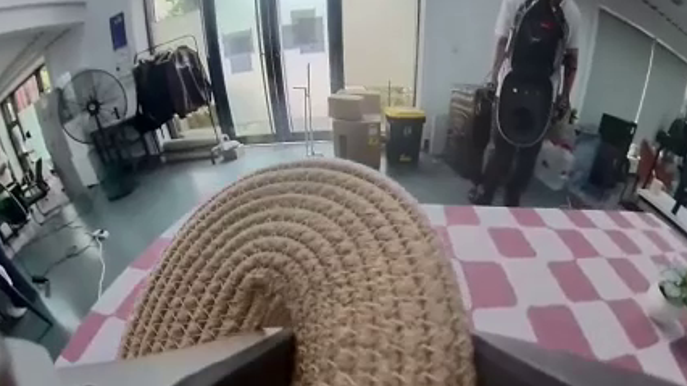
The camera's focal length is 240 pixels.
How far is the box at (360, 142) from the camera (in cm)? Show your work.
Real size: about 46.9 cm
Endpoints: (334, 142), (381, 142)
Size in the image = 381 - 334 = 47 px
Depth = focal length * real size / size in the image = 240 * 46.9 / 47 = 239.5 cm
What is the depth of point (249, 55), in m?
2.493
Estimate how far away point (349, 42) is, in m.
2.496
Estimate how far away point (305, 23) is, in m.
2.344
